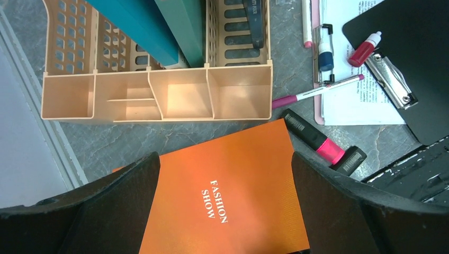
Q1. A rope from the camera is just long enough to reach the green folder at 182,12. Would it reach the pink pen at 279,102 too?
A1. no

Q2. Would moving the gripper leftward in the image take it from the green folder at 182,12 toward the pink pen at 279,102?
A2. no

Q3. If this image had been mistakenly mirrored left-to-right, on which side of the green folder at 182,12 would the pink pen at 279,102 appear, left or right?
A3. left

